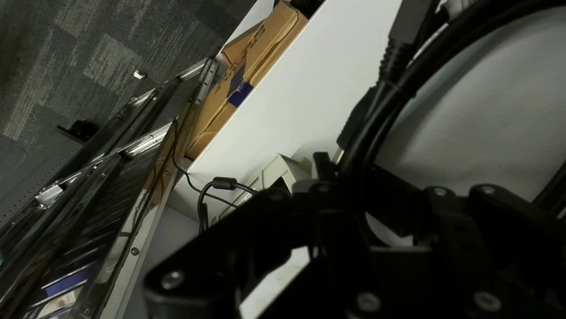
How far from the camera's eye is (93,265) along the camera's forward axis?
0.371m

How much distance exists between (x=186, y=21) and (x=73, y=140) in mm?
707

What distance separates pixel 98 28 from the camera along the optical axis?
4.512 ft

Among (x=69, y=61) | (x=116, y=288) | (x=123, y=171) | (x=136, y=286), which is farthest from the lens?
(x=69, y=61)

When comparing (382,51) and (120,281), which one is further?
(382,51)

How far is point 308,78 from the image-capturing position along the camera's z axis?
0.468 m

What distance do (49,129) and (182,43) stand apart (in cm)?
79.2

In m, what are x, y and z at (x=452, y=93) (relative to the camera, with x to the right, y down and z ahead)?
(0.075, -0.030, 0.145)

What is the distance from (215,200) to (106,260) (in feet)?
0.543

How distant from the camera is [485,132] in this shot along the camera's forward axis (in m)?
0.155

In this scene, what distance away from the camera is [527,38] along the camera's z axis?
0.136 metres

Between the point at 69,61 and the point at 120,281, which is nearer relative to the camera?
the point at 120,281

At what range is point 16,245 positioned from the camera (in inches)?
23.71

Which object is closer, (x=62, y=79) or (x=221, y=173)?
(x=221, y=173)

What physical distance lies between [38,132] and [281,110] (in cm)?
161.2

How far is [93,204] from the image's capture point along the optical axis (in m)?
0.550

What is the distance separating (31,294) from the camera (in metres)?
0.399

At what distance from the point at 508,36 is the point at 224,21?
141.0 cm

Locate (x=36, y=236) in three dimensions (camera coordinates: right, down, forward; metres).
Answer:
(-0.438, 0.134, 0.573)

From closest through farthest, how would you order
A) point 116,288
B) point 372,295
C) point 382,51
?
point 372,295 < point 116,288 < point 382,51

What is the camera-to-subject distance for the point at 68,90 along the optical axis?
1490 mm

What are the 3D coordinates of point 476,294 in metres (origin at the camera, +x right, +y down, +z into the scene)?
(0.041, 0.029, 0.070)

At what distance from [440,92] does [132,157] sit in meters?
0.715
